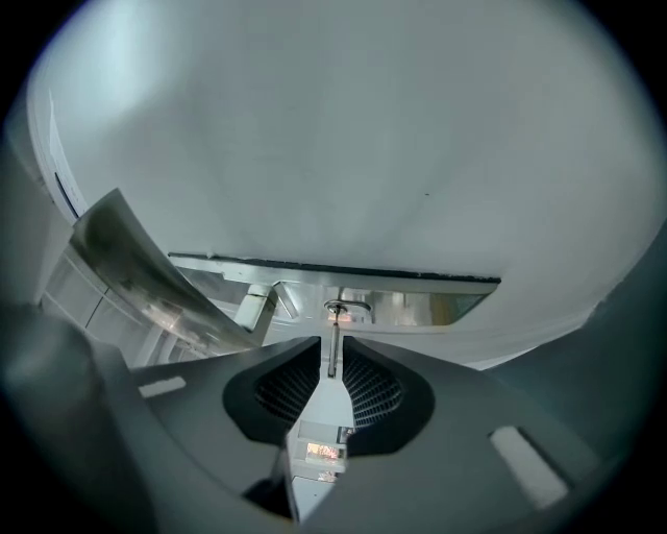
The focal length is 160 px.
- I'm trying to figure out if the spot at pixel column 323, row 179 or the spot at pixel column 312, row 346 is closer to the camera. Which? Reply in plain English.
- The spot at pixel column 323, row 179 is closer.
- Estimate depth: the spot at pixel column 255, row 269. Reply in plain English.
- The camera is 0.122 meters from the spot at pixel column 255, row 269.
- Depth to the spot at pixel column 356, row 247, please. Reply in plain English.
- It's roughly 0.105 meters from the lens.
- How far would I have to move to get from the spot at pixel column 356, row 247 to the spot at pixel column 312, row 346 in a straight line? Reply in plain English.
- Looks like 0.071 meters.
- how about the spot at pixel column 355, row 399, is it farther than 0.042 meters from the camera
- Yep.
